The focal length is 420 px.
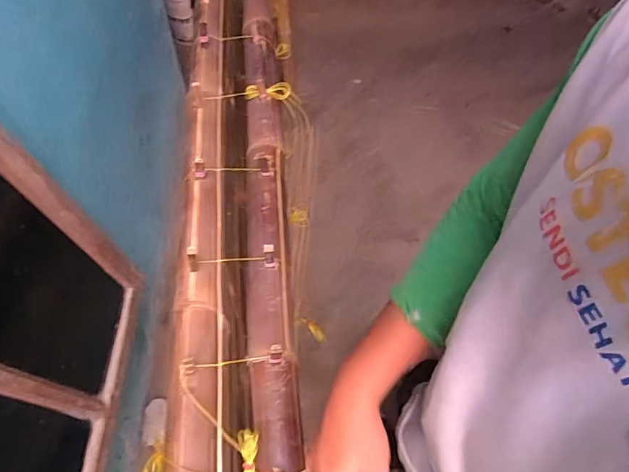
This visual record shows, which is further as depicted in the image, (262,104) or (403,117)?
(403,117)

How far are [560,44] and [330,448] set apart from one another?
2.418 metres

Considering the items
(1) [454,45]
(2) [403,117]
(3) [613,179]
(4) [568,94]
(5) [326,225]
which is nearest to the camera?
(3) [613,179]

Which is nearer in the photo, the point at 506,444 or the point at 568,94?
the point at 568,94

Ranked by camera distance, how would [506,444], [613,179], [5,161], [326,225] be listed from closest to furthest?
[613,179] < [506,444] < [5,161] < [326,225]

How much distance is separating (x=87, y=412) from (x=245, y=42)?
0.777 m

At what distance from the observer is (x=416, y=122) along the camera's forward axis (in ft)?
6.845

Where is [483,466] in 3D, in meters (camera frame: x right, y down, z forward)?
(0.131, 0.182, 0.351)

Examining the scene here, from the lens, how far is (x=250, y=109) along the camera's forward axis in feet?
2.781

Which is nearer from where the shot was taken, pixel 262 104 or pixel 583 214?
pixel 583 214

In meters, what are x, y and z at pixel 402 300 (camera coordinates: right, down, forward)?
(0.087, 0.066, 0.442)

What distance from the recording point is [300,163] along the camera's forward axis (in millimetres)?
1849

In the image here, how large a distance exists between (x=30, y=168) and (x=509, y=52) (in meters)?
2.357

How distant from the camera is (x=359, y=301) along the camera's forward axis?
156.9 centimetres

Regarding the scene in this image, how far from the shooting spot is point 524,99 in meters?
2.070

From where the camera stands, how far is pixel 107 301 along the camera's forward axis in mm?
799

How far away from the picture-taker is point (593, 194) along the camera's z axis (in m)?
0.247

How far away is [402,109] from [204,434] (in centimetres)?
189.2

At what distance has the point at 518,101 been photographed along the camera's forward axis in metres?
2.070

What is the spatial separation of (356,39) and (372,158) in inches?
30.29

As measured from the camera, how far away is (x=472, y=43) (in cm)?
235.4

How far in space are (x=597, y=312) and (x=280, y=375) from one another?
41.7 centimetres

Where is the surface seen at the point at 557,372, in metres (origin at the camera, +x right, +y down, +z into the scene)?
(0.145, 0.083, 0.274)
